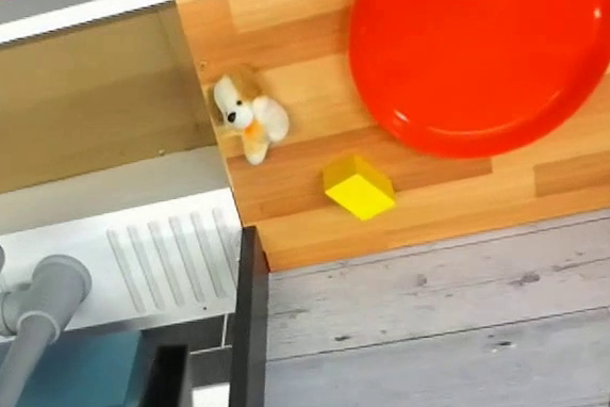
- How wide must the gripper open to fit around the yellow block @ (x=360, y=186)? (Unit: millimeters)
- 38 millimeters.
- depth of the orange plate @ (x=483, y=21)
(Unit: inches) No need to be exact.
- 21 inches.
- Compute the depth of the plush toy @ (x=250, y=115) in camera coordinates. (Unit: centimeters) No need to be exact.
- 54 centimeters.
